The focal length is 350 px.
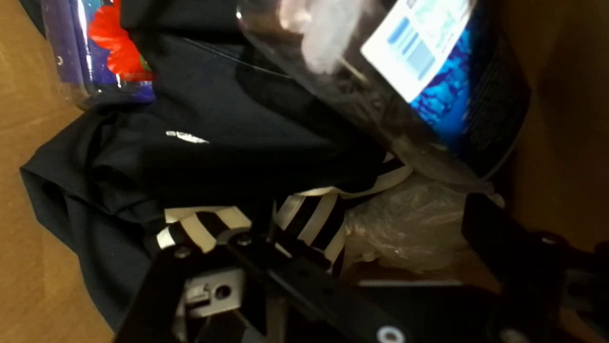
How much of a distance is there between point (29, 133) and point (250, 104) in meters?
0.173

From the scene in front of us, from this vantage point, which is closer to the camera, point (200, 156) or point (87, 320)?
point (200, 156)

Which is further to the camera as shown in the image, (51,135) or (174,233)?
(51,135)

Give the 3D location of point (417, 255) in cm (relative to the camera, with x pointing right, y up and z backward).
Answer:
(7.1, -5.3, -22.2)

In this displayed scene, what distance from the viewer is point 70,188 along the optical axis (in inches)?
8.59

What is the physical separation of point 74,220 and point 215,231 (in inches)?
4.37

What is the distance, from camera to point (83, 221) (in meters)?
0.221

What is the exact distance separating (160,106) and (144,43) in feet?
0.133

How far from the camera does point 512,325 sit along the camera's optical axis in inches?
2.83

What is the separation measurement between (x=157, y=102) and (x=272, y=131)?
0.098 metres

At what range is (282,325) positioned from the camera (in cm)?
9.9

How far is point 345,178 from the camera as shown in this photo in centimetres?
20.2

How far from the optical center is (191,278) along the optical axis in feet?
0.316

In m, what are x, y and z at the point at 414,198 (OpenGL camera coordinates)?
(0.066, -0.016, -0.214)

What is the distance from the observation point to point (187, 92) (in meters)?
0.211

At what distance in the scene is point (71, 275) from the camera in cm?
25.3
